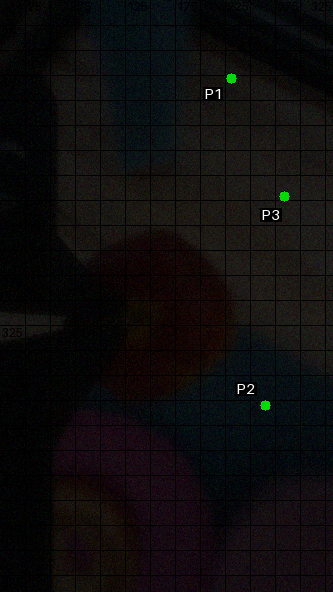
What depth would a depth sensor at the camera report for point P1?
About 29.3 centimeters
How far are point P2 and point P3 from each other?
About 18.9 centimeters
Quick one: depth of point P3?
About 27.6 centimeters
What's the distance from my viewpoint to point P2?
About 25.7 centimeters
